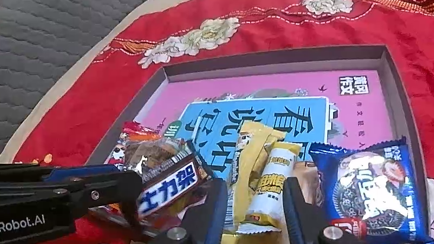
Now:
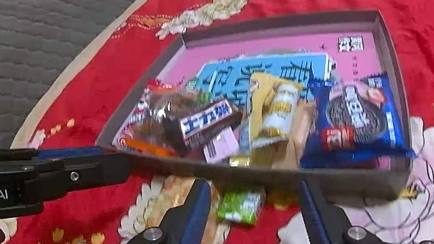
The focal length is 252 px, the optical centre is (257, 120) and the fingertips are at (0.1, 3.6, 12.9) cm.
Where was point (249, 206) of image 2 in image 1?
out of view
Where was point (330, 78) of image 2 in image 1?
[331, 131]
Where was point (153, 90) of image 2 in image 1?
[130, 136]
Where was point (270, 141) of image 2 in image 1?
[259, 230]
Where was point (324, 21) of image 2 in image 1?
[323, 56]
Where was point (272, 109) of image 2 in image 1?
[262, 184]
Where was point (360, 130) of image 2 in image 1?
[375, 220]
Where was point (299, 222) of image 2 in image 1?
out of view
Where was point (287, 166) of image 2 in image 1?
out of view
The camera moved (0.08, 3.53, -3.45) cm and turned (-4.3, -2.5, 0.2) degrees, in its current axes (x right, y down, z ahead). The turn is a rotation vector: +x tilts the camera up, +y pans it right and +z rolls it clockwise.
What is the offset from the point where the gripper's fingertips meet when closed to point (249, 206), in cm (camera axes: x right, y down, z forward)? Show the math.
Match in image 1: out of view, so can't triangulate
Estimated depth ≈ 17.5 cm
Right of the camera ≈ -0.5 cm
Down from the camera ≈ 6.2 cm
Offset = (right, down, depth) − fingertips = (-0.5, 6.2, 17.5) − (0.1, 3.6, 12.9) = (-0.6, 2.6, 4.6) cm
Between the fingers? no
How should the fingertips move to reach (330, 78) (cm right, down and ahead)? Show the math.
Match in image 1: (331, 131)
Lens distortion: small
Corrected for the turn = (331, 131) rotated by (4.3, 2.5, -0.2) degrees = (343, 112)
Parallax in y = 112 − 78 = 34 px
Pixels from centre = 112 − 120 = -8 px
Depth = (focal length × move down − pixels from centre × move ahead) ÷ parallax = (252 × 3.53 − (-8) × (-3.45)) ÷ 34 = (889.56 − 27.6) ÷ 34 = 861.96 ÷ 34 = 25.4 cm
Right of the camera ≈ 7.7 cm
Down from the camera ≈ -4.4 cm
Offset = (right, down, depth) − fingertips = (7.7, -4.4, 25.4) − (0.1, 3.6, 12.9) = (7.6, -8.0, 12.5) cm
Between the fingers? no
